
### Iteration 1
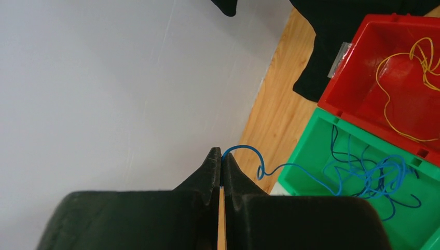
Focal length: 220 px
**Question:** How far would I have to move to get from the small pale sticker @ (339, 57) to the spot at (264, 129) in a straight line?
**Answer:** 233mm

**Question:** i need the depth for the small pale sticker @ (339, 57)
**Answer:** 278mm

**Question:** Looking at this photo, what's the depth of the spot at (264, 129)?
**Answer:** 483mm


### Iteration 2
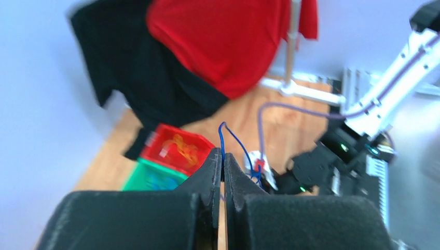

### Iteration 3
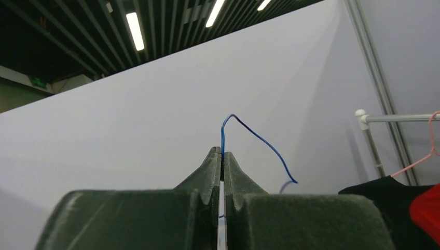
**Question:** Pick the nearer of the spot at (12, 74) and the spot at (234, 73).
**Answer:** the spot at (234, 73)

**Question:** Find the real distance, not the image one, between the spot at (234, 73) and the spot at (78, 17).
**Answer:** 2239mm

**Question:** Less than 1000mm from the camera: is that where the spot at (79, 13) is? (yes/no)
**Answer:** no

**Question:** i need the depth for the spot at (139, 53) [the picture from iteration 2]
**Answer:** 586mm

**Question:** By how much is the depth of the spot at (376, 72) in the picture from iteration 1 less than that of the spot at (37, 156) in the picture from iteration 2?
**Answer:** 275mm


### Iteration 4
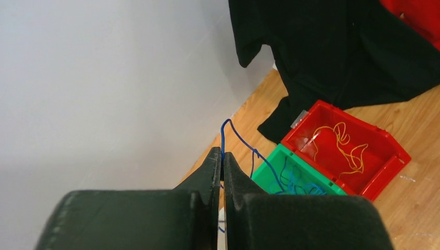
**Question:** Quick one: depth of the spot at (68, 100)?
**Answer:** 389mm

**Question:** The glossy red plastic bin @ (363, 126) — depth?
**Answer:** 392mm

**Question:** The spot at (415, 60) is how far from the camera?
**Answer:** 402mm


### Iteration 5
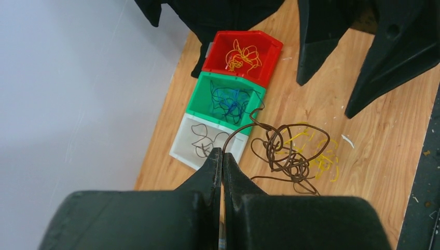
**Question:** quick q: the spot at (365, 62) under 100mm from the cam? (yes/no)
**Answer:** no


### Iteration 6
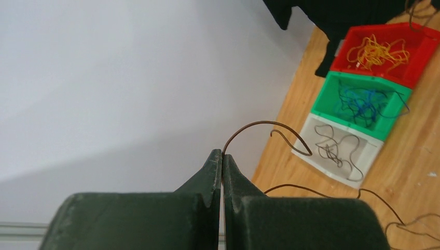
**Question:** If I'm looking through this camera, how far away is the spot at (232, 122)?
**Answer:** 765mm

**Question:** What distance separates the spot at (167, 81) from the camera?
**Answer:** 639mm

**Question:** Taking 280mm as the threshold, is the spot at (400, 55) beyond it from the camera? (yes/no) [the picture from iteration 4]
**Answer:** yes

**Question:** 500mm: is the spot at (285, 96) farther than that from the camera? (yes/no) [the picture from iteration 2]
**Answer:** yes

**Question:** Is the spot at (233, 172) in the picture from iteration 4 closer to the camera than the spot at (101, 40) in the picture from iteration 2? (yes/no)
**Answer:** yes

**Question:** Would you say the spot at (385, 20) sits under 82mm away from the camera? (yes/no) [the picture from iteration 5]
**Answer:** no

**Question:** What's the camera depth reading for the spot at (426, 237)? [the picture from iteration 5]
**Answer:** 348mm

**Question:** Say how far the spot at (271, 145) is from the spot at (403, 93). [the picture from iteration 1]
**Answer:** 234mm

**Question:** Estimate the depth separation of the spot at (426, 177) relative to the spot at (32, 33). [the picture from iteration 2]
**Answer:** 79mm

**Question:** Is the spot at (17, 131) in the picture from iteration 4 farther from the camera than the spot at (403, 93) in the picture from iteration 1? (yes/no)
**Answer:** yes

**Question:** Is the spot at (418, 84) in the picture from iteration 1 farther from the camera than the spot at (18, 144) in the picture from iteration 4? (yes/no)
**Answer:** no

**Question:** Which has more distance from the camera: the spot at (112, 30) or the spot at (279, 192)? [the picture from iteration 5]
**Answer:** the spot at (112, 30)

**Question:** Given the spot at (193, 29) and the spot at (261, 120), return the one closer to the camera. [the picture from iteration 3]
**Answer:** the spot at (261, 120)

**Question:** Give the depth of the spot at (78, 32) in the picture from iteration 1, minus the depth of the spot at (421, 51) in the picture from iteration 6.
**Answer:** -135mm

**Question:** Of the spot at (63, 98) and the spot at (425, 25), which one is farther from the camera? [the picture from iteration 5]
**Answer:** the spot at (63, 98)

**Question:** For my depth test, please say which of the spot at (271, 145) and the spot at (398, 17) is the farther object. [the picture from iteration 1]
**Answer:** the spot at (271, 145)

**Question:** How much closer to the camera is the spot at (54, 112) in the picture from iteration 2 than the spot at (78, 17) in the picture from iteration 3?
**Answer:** 1538mm

